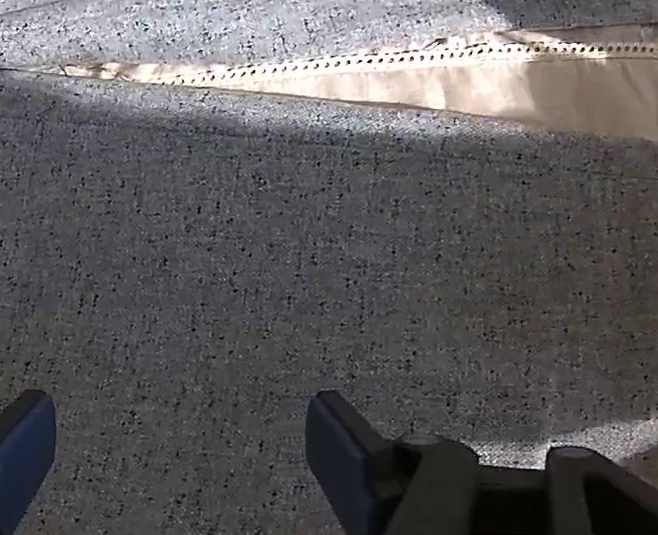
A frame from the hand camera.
depth at point (327, 349)	10.0in.
point (168, 190) z-depth	10.9in.
point (378, 260) depth from viewpoint	10.4in.
lens-to-point (600, 300) distance	10.1in.
range point (47, 338) to point (327, 349)	4.3in.
sensor-to-point (83, 256) distance	10.6in.
direct distance point (83, 256)–point (378, 260)	4.6in.
